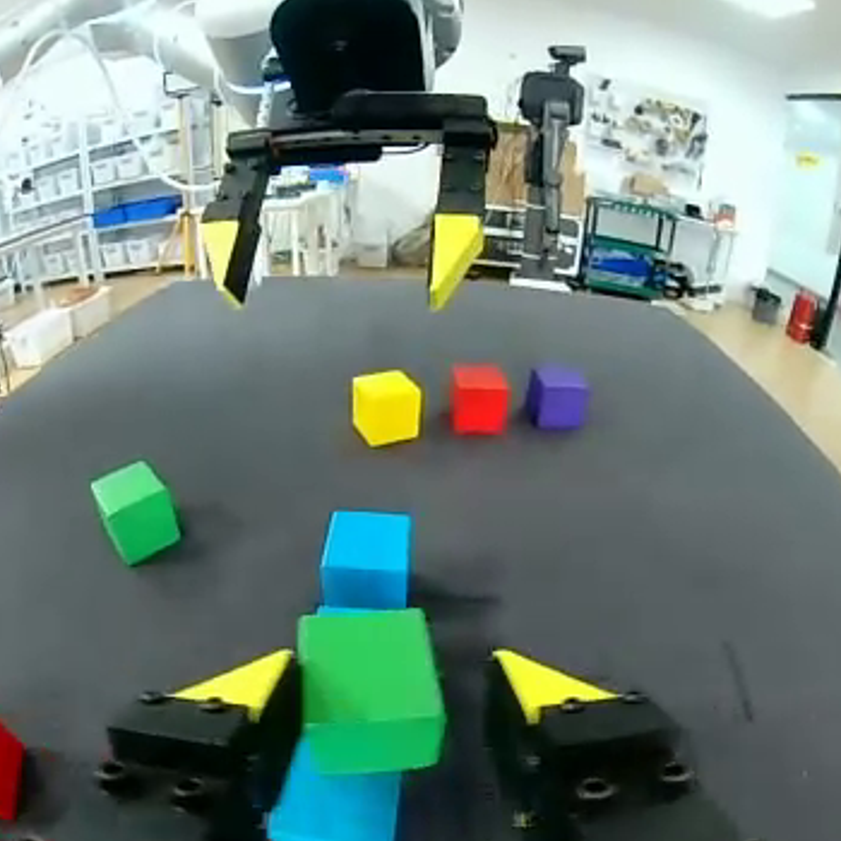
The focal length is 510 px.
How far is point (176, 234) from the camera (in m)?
3.804
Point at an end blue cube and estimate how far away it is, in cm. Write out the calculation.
Location: (366, 558)
Edges: (323, 557), (409, 563)
Span in the image = √((409 − 323)² + (563 − 557)²) = 86 px
Actual span ≈ 3.0 cm
Depth = focal length × actual span ÷ span in the image = 510 × 3.0 ÷ 86 = 17.8 cm
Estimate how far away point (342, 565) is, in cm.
17.1
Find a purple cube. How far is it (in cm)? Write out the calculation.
Location: (558, 390)
Edges: (527, 397), (587, 397)
Span in the image = 587 − 527 = 60 px
Actual span ≈ 3.8 cm
Depth = focal length × actual span ÷ span in the image = 510 × 3.8 ÷ 60 = 32.3 cm
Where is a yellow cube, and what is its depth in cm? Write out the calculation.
Location: (388, 402)
Edges: (388, 373), (388, 443)
Span in the image = 443 − 373 = 70 px
Actual span ≈ 4.0 cm
Depth = focal length × actual span ÷ span in the image = 510 × 4.0 ÷ 70 = 29.1 cm
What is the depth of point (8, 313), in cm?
312.3
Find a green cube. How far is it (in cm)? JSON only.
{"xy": [366, 661], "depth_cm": 10.4}
